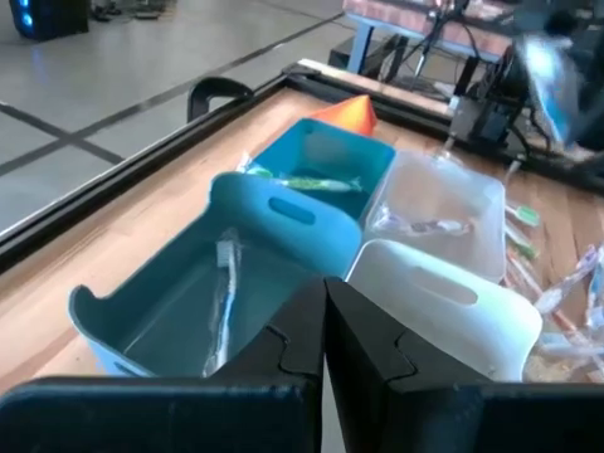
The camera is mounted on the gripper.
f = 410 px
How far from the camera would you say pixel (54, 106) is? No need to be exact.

approximately 2.2 metres

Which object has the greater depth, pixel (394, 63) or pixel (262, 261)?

pixel (394, 63)

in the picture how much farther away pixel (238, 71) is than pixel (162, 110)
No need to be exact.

approximately 0.7 metres

